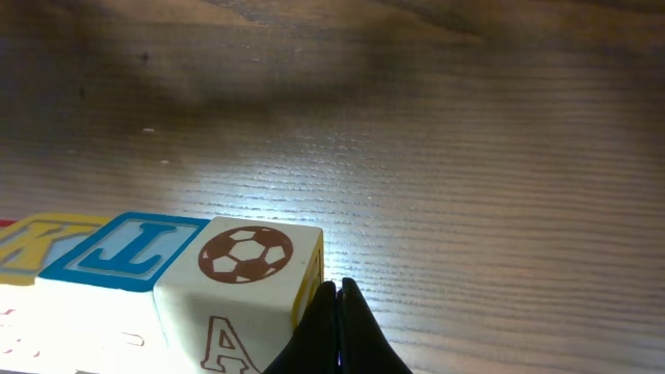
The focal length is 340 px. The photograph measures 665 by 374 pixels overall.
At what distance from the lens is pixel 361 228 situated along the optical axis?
174 mm

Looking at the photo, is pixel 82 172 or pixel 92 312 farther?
pixel 82 172

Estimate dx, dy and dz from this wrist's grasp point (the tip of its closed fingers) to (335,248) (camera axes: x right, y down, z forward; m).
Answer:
(0.003, -0.002, 0.082)

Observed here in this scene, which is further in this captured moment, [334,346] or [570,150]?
[570,150]

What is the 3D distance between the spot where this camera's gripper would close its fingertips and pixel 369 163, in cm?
8.8

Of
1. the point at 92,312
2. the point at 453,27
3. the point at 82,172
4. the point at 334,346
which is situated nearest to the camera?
the point at 334,346

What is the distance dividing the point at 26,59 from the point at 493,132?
231mm

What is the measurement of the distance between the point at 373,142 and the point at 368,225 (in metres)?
0.04

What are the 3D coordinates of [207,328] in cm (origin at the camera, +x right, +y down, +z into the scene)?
(-2.9, 3.3, 7.8)

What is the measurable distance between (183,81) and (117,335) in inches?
4.70

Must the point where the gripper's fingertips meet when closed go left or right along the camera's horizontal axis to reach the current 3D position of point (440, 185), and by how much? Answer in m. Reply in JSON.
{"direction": "right", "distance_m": 0.055}

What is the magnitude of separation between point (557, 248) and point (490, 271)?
0.04 metres

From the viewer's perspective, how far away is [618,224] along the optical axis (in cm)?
16.8

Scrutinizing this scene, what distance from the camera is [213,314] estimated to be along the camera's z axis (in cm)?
7.6

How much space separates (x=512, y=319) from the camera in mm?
180

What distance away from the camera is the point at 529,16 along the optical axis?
15.2 centimetres

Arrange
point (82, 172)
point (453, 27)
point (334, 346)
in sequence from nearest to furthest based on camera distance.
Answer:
point (334, 346) → point (453, 27) → point (82, 172)

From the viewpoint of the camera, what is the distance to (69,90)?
16.6cm

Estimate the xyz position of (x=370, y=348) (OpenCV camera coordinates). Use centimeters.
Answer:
(0.8, 3.0, 6.2)

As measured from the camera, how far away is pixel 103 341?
3.45 inches

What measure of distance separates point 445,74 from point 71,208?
8.03 inches

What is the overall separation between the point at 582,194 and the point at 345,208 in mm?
118

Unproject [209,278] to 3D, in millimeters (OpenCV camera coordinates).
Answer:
(-28, 22, 80)

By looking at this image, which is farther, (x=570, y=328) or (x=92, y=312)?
(x=570, y=328)

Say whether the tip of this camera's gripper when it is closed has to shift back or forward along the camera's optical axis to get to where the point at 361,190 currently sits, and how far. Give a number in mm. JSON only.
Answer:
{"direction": "forward", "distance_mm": 75}

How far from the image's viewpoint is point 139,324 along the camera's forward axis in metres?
0.08

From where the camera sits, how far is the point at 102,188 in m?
0.17
